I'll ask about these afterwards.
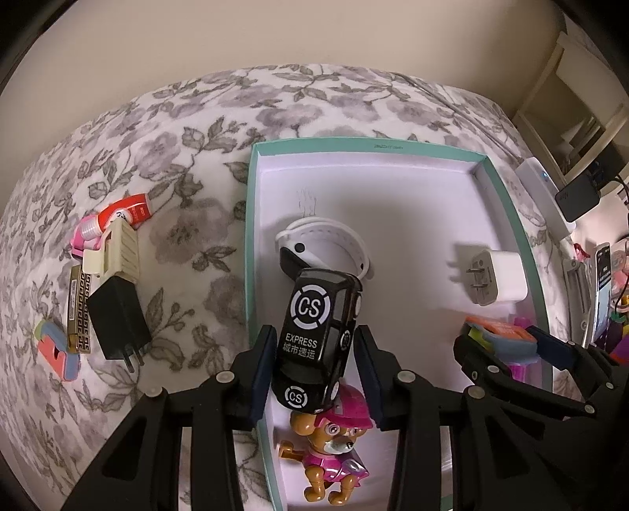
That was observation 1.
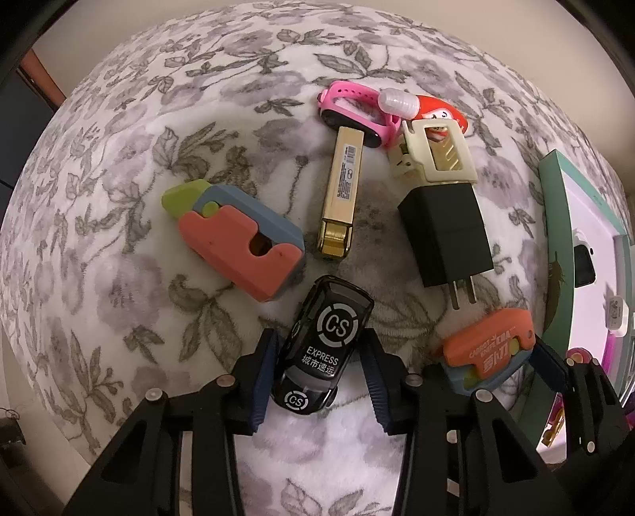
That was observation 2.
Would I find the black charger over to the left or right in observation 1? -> left
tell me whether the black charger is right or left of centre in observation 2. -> right
